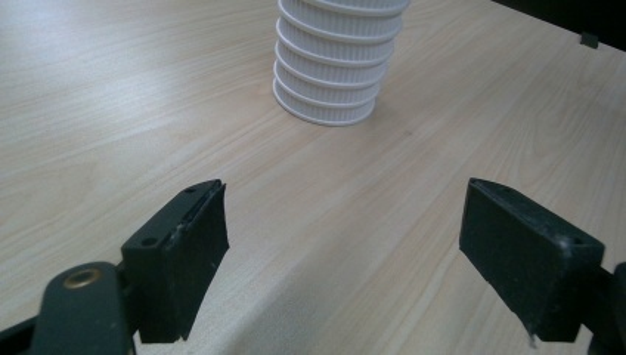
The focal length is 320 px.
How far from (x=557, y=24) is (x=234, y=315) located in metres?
0.607

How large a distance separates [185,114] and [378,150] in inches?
5.11

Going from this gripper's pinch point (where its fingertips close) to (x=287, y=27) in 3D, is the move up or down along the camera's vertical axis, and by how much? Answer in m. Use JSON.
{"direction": "up", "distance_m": 0.097}

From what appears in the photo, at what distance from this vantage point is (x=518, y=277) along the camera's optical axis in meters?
0.074

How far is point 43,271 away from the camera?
133 millimetres

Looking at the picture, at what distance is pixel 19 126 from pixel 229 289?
15.8 cm

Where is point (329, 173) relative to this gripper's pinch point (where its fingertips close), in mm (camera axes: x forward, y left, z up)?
(80, -1, 10)

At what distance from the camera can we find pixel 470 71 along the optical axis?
31.1cm

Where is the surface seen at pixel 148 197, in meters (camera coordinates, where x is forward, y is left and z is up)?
(0.164, 0.085, -0.010)

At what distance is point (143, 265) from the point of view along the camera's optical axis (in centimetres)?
6.4

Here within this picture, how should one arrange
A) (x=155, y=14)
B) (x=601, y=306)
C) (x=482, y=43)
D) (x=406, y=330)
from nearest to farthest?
1. (x=601, y=306)
2. (x=406, y=330)
3. (x=155, y=14)
4. (x=482, y=43)

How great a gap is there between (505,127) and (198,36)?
270 millimetres

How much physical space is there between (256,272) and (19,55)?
0.771ft

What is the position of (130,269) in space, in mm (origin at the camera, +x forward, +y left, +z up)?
(64, 37, -19)

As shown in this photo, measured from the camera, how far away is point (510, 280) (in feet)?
0.253

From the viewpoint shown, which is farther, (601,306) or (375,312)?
(375,312)

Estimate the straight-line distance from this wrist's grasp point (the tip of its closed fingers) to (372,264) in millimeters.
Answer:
60

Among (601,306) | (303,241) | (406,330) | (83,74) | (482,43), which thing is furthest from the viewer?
(482,43)

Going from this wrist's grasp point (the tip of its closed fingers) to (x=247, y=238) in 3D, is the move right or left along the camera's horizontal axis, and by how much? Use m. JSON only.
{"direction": "left", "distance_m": 0.042}

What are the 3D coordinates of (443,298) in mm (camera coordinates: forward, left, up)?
(151, -62, -57)

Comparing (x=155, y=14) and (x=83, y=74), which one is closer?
(x=83, y=74)

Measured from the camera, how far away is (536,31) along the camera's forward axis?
0.416 metres

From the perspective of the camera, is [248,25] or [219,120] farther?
[248,25]

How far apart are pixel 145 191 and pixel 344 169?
0.112 metres

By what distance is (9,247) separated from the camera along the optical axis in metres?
0.137

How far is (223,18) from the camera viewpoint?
1.020ft

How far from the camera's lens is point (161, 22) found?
28.7cm
